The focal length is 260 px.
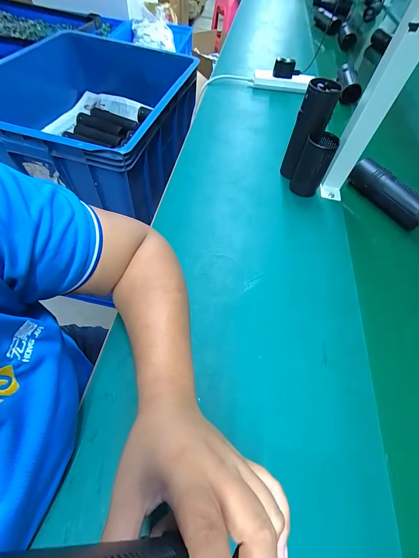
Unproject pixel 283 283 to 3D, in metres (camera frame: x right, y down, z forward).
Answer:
(0.114, 0.006, 0.398)

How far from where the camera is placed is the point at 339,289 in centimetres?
39.0

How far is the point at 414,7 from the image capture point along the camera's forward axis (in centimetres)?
31.7

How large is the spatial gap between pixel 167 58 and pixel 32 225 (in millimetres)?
900

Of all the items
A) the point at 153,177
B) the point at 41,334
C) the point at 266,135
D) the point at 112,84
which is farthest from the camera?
the point at 112,84

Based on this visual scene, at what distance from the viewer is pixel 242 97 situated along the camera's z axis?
0.726m

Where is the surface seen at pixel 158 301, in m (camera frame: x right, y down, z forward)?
(-0.053, 0.024, 0.270)

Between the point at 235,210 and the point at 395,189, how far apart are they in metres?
0.298

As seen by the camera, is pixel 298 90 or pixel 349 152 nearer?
pixel 349 152

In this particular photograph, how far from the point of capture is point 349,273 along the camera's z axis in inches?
15.91

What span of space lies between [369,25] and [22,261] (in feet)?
6.443

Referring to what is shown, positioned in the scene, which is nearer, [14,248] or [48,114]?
[14,248]

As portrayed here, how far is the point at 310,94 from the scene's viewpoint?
42.1 cm

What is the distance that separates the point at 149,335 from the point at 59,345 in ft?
0.266

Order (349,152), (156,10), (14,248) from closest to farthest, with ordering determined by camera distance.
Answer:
(14,248), (349,152), (156,10)

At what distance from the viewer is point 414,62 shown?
14.07 inches

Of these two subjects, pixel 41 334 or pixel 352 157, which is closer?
pixel 41 334

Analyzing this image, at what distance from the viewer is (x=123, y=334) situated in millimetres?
329

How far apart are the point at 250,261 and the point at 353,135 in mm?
288

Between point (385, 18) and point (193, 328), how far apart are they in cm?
240.9

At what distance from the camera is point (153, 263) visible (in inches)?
11.64

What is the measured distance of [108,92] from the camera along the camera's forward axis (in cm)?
93.8

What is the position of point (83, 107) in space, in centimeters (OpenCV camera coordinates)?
(-46.6, -63.6, 95.8)
